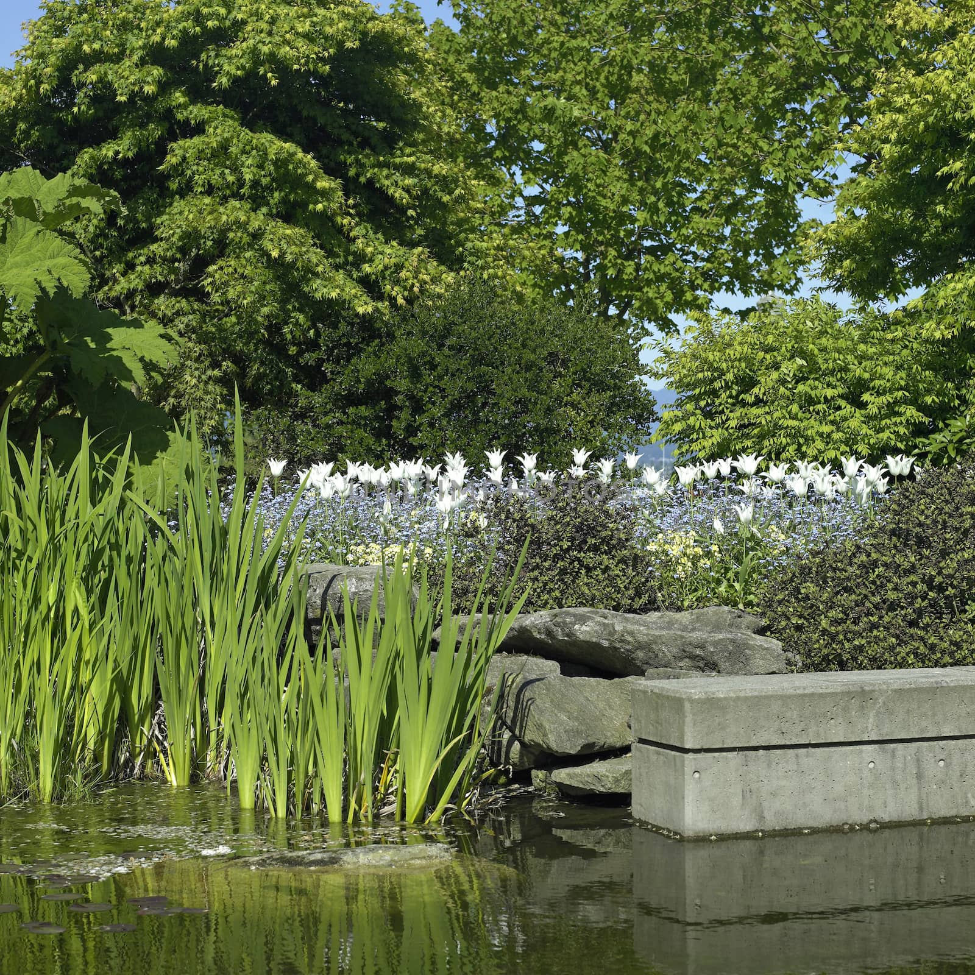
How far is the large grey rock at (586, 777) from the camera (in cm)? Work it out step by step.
Edge pixels: (550, 776), (631, 774)
True size ≈ 34.2 cm
Size in pixels = sqrt((631 - 550)^2 + (776 - 774)^2) = 81 px
Focal length ≈ 1160 px
Depth = focal length * true size / size in pixels = 1160 * 34.2 / 81 = 489.8 cm
